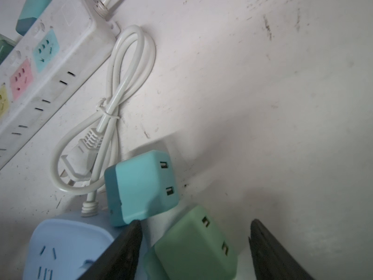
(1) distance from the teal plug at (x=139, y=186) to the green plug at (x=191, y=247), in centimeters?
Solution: Estimated: 4.8 cm.
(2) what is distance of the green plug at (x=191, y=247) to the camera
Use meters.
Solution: It's roughly 0.092 m from the lens.
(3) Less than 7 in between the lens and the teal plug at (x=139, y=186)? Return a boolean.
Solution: True
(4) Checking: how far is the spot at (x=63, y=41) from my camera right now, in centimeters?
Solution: Estimated at 15.8 cm.
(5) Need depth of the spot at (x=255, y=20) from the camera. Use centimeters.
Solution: 12.0 cm or so.
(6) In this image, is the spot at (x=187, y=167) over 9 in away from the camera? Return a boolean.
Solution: False
